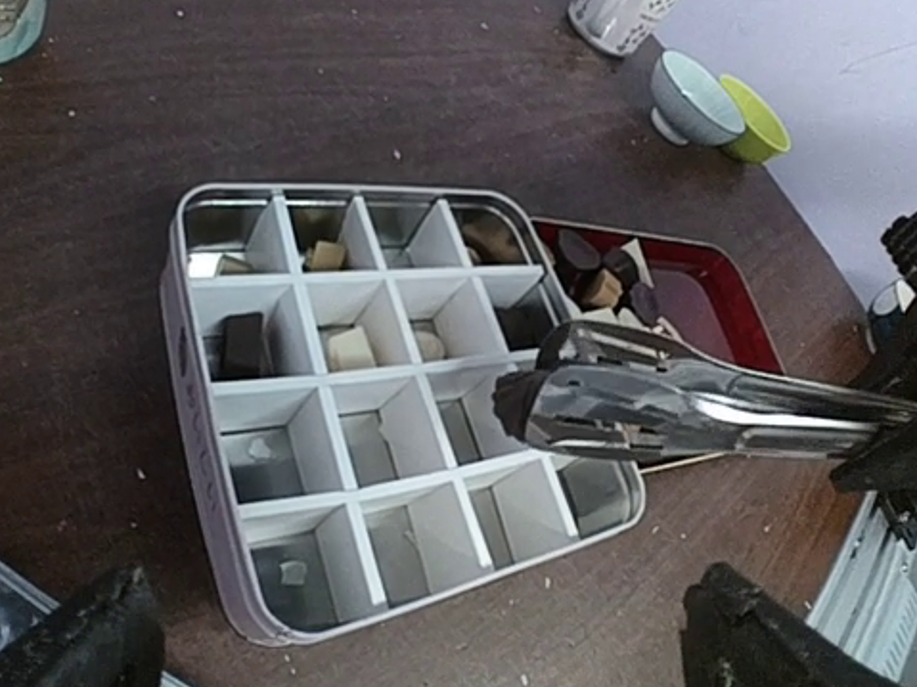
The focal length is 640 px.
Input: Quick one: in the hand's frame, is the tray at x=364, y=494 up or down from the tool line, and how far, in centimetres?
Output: down by 7.7 cm
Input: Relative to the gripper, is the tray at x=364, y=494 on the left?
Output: yes
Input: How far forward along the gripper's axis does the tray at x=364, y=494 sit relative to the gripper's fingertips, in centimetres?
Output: 10.7 cm
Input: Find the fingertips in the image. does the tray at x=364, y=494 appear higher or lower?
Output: higher
